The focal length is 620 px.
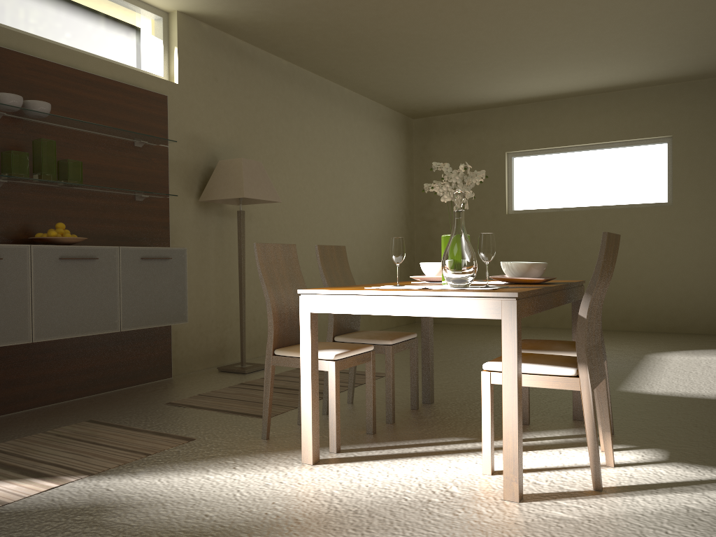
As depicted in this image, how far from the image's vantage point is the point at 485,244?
2619 mm

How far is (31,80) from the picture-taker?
13.0ft

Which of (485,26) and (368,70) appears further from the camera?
(368,70)

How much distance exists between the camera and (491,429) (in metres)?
2.63

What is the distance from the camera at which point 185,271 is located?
4.64 meters

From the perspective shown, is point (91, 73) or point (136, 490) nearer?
point (136, 490)

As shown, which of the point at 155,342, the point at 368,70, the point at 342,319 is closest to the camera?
the point at 342,319

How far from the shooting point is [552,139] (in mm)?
8133

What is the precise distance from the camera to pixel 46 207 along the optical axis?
404 cm

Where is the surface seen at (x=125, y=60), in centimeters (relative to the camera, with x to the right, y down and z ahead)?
(-179, -160, 478)

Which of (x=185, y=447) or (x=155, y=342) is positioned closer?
(x=185, y=447)

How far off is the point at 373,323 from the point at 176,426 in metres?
4.68

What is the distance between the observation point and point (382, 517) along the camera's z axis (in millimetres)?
2214

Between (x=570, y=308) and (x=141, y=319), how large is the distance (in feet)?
18.7

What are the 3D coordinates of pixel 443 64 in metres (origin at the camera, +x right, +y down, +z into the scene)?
(0.91, -2.17, 6.59)

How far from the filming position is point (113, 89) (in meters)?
4.50

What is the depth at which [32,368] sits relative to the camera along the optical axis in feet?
13.0

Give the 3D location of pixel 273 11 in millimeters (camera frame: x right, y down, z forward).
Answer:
(-704, -2129, 5137)

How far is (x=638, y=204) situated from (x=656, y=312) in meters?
1.35

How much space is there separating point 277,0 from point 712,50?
442cm

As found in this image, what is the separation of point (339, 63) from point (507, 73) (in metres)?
1.91

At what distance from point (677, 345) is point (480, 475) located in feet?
15.6

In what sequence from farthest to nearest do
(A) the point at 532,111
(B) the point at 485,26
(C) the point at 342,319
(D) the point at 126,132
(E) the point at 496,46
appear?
(A) the point at 532,111, (E) the point at 496,46, (B) the point at 485,26, (D) the point at 126,132, (C) the point at 342,319
